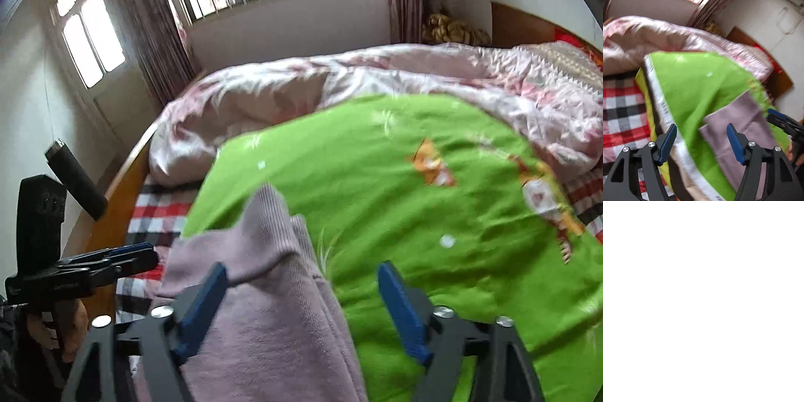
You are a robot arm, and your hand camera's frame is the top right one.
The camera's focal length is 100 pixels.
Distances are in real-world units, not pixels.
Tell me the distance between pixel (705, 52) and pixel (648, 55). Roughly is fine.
29 cm.
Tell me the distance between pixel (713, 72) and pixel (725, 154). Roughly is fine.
20 cm.
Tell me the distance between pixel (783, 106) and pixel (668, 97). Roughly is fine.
170 cm.
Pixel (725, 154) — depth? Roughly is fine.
13 cm.
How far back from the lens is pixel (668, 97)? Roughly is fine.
17 cm.
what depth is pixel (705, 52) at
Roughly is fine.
45 cm.
